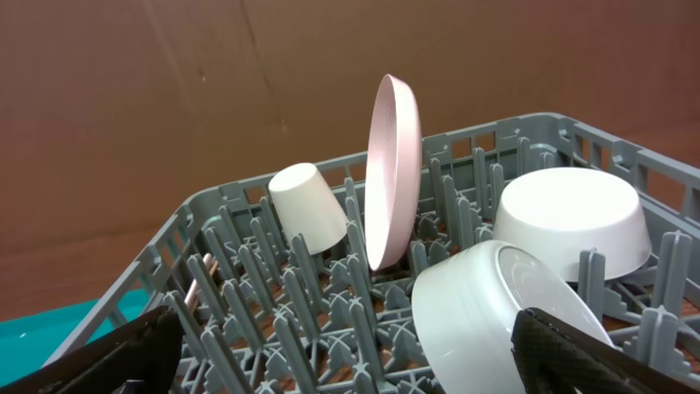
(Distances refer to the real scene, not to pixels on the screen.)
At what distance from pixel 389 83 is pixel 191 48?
1.243ft

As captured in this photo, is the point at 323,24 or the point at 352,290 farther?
the point at 323,24

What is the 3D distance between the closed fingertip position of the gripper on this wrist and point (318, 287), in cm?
27.2

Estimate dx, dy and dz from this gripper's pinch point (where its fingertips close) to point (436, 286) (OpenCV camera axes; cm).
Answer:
(5.0, 1.5, 10.0)

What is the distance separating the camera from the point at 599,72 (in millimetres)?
541

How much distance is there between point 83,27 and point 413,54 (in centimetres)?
51.1

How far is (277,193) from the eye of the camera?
0.382 metres

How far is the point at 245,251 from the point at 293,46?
342 millimetres

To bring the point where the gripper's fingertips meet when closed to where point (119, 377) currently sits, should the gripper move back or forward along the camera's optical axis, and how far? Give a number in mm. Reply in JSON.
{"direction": "back", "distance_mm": 24}

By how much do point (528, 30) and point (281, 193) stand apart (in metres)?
0.438

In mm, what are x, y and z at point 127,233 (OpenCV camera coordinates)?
(-429, 74, 688)

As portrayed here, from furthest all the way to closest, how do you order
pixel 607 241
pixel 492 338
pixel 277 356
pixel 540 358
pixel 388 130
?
pixel 388 130 > pixel 277 356 > pixel 607 241 > pixel 492 338 > pixel 540 358

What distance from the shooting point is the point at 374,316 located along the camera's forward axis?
310 mm

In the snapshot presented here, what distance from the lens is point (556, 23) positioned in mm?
515

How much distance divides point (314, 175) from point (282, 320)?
0.174m

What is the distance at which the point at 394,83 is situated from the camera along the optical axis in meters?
0.296

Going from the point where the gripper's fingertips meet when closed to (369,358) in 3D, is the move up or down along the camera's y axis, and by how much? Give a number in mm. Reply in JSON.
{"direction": "down", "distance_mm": 83}

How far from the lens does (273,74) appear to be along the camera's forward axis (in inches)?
22.07

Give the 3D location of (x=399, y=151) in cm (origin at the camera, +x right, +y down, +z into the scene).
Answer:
(3.8, -3.2, 25.7)

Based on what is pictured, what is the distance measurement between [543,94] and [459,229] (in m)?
0.346

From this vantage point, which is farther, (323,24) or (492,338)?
(323,24)

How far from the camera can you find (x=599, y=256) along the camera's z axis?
9.01 inches

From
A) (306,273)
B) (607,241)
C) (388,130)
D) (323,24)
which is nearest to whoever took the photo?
(607,241)

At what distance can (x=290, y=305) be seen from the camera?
34.9 cm

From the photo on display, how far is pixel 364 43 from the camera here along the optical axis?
53.5 centimetres

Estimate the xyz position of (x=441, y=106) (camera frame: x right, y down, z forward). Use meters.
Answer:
(0.152, -0.143, 0.570)
